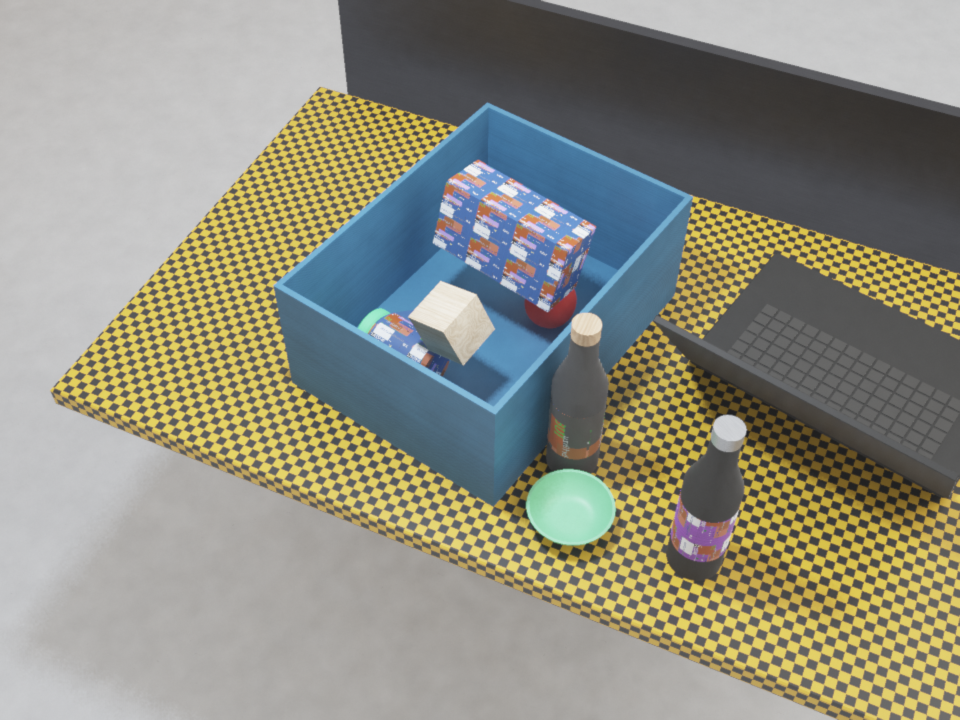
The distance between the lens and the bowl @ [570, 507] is 1.28 m.
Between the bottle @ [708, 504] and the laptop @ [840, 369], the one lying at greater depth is the laptop.
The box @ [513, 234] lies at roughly 1.33 m from the camera.
